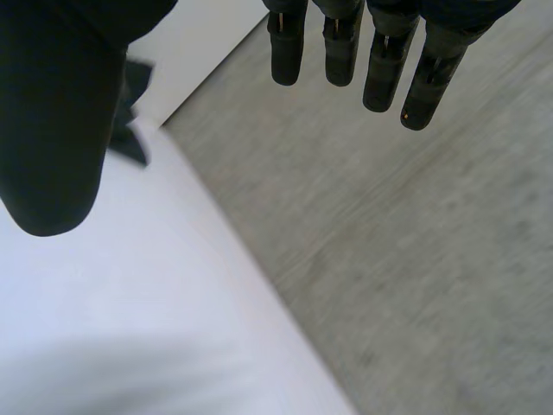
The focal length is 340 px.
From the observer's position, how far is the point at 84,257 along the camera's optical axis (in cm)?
32.0

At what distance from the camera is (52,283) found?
0.887ft

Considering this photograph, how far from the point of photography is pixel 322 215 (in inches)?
27.01

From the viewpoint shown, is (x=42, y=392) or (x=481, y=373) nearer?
(x=42, y=392)

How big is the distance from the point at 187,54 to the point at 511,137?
29.09 inches

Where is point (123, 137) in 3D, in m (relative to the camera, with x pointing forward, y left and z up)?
(0.567, 0.250, 0.113)

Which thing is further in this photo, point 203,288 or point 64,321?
point 203,288

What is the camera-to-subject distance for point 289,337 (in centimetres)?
56.7

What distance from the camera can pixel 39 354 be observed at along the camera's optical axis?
0.221 meters

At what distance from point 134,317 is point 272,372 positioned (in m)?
0.210

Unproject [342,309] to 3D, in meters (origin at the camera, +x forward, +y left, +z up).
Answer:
(0.618, -0.125, -0.190)

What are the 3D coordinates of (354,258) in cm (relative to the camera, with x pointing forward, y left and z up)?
(63.4, -15.1, -9.9)

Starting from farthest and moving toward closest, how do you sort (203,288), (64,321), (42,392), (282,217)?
(282,217) > (203,288) > (64,321) > (42,392)

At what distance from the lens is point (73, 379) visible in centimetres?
22.7

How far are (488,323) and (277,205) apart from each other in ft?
1.409

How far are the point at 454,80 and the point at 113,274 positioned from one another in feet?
2.179

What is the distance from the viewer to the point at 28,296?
245mm

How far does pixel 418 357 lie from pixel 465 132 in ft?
1.305

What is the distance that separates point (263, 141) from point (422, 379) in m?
0.566

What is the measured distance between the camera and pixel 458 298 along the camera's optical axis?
0.543 m

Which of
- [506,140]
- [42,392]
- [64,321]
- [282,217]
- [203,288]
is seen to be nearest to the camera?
[42,392]

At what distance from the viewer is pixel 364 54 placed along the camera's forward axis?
2.441 feet

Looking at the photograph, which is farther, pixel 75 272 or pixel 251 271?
pixel 251 271
